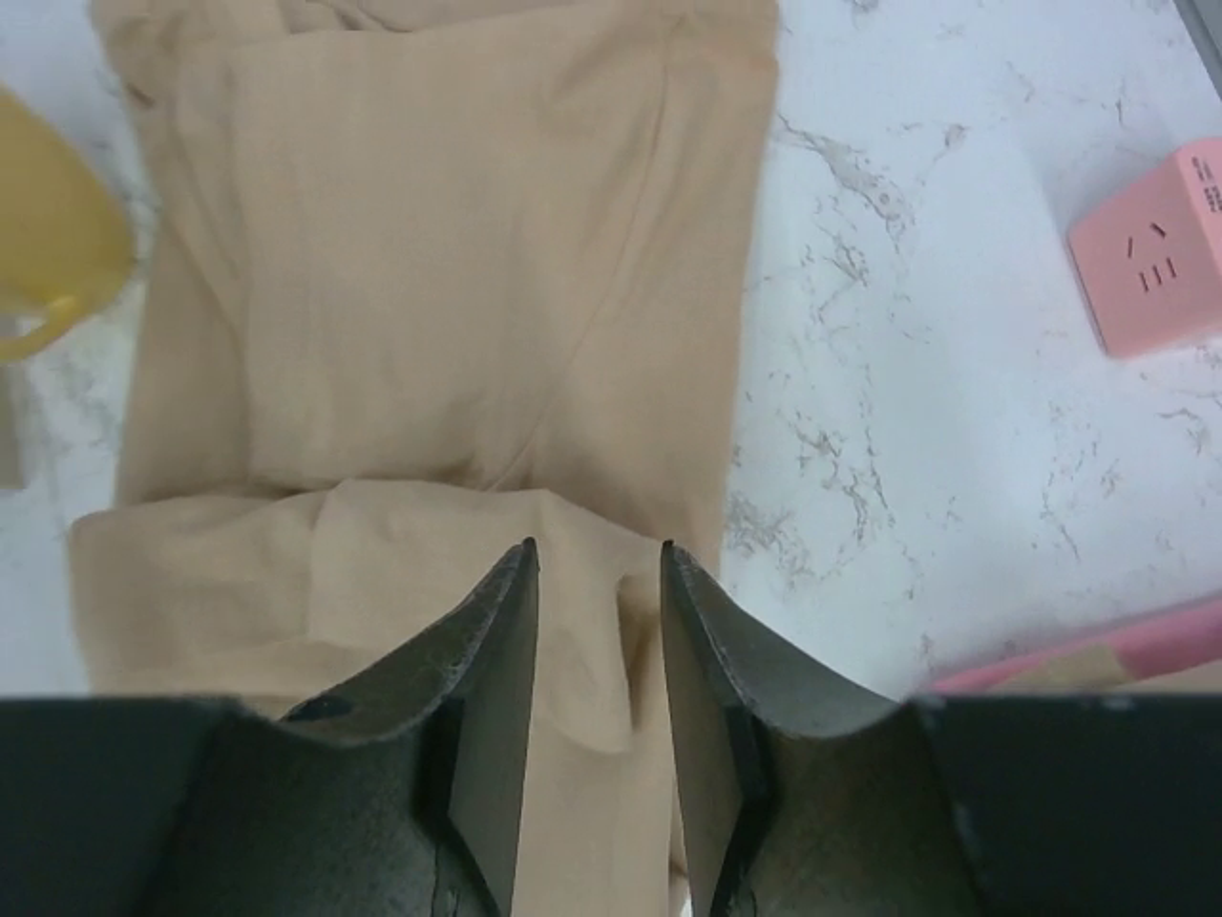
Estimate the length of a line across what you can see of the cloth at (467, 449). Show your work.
True size ≈ 24.1 cm
Opposite edges: (124, 434), (726, 462)
Size in pixels = sqrt((726 - 124)^2 + (462 - 434)^2) = 603 px
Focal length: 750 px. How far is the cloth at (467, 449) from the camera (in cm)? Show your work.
Depth = focal length * true size / size in pixels = 750 * 24.1 / 603 = 30.0 cm
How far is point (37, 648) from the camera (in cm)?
29.2
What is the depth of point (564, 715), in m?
0.233
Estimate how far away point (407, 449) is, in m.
0.285
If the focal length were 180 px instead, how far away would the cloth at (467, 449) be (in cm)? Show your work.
Depth = focal length * true size / size in pixels = 180 * 24.1 / 603 = 7.2 cm
